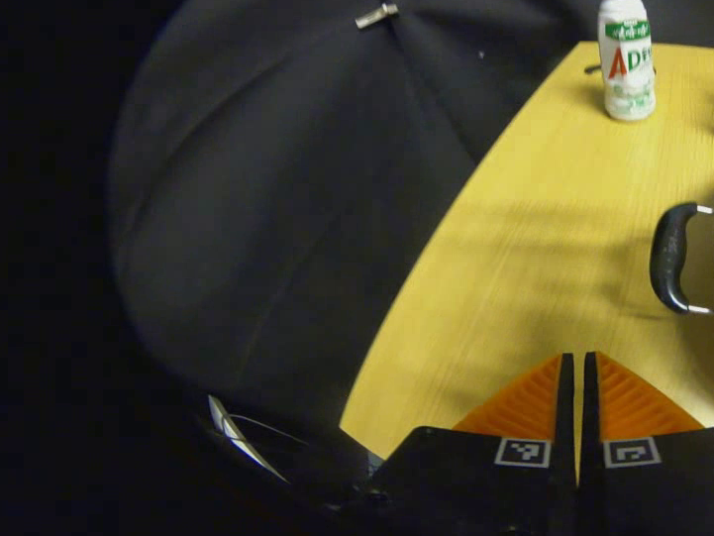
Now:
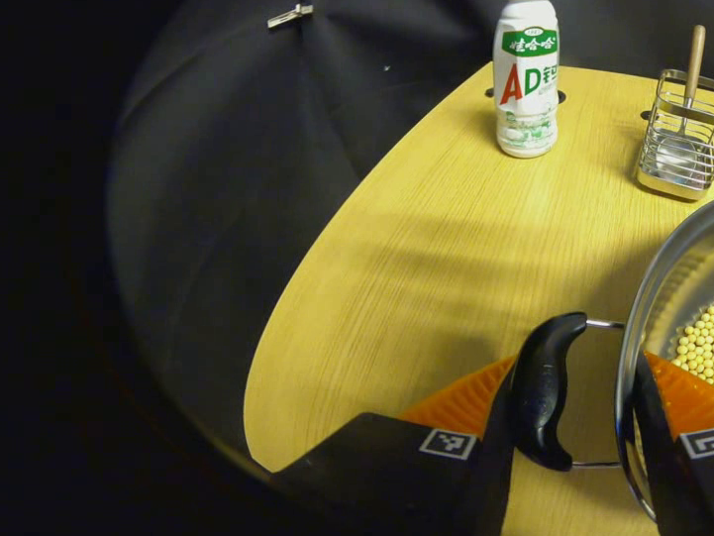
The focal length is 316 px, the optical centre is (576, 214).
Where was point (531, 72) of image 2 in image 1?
[632, 53]
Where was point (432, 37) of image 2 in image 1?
[520, 25]
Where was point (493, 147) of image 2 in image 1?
[603, 114]
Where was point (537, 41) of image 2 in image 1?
[634, 28]
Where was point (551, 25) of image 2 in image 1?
[642, 15]
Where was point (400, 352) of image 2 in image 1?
[543, 274]
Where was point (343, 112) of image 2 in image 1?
[446, 96]
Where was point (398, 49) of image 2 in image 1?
[489, 36]
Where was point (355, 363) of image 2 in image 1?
[501, 287]
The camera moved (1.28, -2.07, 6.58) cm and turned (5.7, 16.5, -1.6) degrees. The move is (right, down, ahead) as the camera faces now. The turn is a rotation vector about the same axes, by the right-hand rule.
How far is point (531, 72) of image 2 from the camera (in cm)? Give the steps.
In image 1: (632, 53)
Lens distortion: too large to triangulate
Depth by eye: about 24.4 cm
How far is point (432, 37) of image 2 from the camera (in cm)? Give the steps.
In image 1: (520, 25)
Lens distortion: too large to triangulate
Depth by eye: about 47.1 cm
